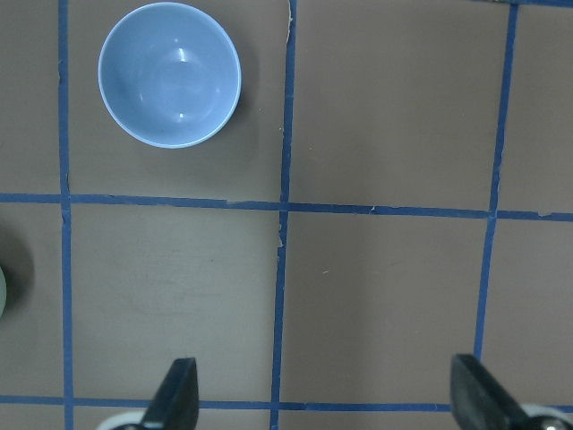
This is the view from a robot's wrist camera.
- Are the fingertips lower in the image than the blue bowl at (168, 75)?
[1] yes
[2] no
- [1] yes
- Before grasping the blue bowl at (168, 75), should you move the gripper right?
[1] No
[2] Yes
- [1] No
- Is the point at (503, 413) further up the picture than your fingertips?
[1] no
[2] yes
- [1] no
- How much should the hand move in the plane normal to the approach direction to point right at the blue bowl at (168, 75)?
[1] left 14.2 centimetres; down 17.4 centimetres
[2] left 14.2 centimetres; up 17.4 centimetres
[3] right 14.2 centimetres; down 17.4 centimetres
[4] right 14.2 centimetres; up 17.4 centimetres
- [2] left 14.2 centimetres; up 17.4 centimetres
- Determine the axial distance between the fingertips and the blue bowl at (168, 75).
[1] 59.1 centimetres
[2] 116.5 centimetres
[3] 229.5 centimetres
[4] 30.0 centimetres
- [4] 30.0 centimetres
